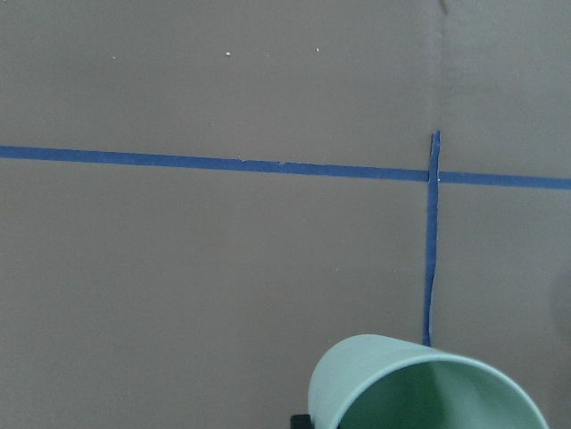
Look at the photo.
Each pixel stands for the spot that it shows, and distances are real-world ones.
[request] Tell me how far it is between the spot at <197, 164> and the spot at <285, 107>.
[reply] 8.8 cm.
[request] Are the camera and the spot at <20, 197> separated by more than 70 cm?
[reply] No.
[request] Report the depth value at the spot at <46, 31>.
[reply] 36.4 cm.
[request] How far away does the spot at <145, 362> sit from the point where this was shot?
[reply] 34.9 cm.
